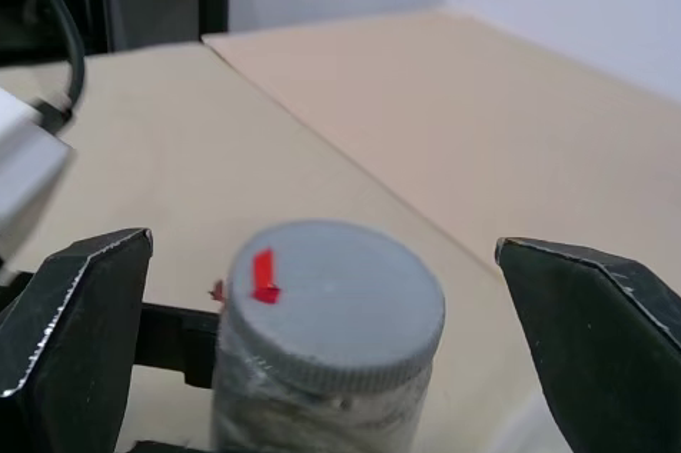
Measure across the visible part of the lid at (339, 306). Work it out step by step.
Physical size ≈ 5.2 cm
Opposite edges: (228, 306), (442, 306)
Size in pixels = 442 - 228 = 214 px
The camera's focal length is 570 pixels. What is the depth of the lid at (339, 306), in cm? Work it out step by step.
Depth = focal length · physical size / size in pixels = 570 · 5.2 / 214 = 13.9 cm
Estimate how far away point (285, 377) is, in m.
0.126
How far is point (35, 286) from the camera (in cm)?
7.0
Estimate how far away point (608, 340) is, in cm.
7.2
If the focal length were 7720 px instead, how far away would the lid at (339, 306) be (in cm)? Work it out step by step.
Depth = focal length · physical size / size in pixels = 7720 · 5.2 / 214 = 187.6 cm
